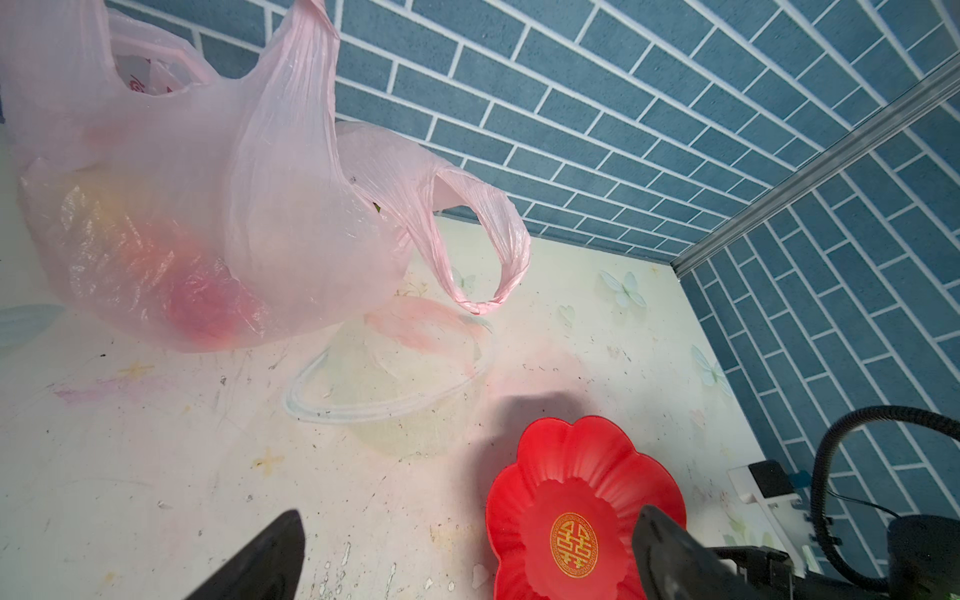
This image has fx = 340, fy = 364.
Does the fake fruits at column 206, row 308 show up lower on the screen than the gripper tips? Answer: No.
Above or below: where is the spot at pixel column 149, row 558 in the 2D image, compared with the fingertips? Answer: Below.
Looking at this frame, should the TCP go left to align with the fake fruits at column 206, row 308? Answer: Yes.
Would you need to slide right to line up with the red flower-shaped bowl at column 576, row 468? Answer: Yes.
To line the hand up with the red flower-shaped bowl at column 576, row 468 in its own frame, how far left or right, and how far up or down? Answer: 135 millimetres to the right, 237 millimetres down.
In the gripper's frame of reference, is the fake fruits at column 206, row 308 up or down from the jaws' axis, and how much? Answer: 28 millimetres down.
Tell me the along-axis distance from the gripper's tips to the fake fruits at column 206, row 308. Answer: Approximately 208 millimetres.
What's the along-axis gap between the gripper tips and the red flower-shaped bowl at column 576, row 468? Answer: Approximately 230 millimetres.
